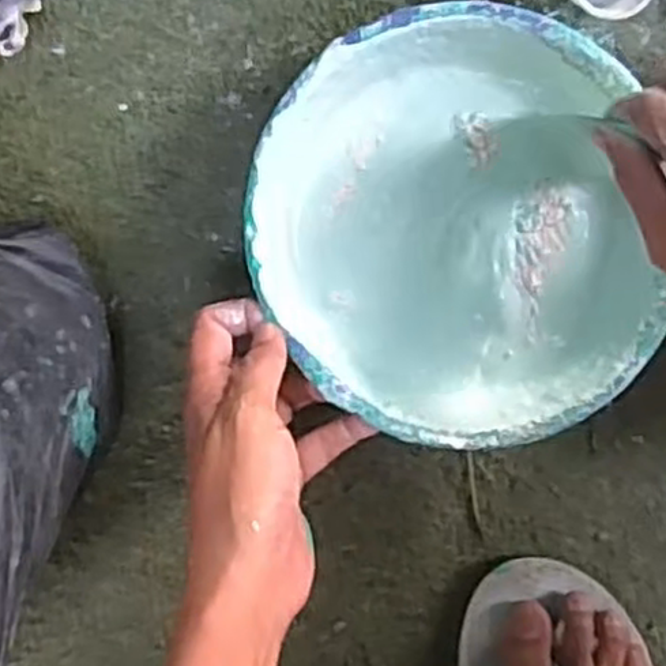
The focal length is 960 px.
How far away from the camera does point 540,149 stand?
0.463 metres

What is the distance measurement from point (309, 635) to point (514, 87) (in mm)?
297

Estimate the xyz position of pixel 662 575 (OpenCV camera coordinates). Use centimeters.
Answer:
(17.7, 12.8, 52.7)

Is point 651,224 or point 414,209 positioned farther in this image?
point 414,209

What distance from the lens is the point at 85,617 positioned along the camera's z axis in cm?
49.8

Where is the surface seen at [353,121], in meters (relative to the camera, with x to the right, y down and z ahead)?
(0.010, -0.102, 0.455)

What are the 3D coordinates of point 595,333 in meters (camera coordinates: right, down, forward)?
(0.126, -0.001, 0.460)

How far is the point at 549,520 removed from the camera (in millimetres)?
521

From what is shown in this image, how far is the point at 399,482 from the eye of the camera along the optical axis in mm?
513

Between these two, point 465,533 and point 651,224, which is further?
point 465,533

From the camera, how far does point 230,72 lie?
486mm

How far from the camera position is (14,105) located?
0.475 meters

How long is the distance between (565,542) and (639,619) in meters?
0.057

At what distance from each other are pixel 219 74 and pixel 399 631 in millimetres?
304

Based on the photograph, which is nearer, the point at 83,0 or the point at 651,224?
the point at 651,224

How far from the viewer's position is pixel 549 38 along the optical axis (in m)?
0.435

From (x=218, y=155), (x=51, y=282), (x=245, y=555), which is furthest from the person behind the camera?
(x=218, y=155)

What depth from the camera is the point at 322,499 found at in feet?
1.673

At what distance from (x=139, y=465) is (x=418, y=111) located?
228 millimetres

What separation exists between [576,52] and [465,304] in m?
0.131

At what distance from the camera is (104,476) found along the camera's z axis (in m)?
0.500

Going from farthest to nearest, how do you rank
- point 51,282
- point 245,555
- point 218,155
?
point 218,155, point 51,282, point 245,555

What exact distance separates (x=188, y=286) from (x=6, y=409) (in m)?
0.156
